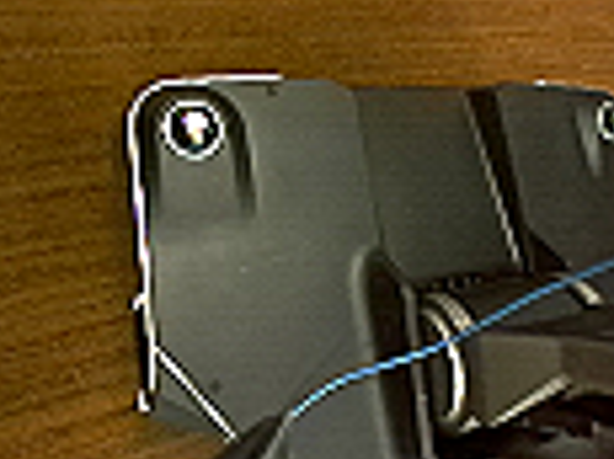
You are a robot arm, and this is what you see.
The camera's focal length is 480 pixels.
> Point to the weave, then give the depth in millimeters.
I can't tell, because I don't see any weave.
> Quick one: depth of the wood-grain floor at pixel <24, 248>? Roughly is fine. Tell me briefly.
Measured from the camera, the wood-grain floor at pixel <24, 248> is 645 millimeters away.
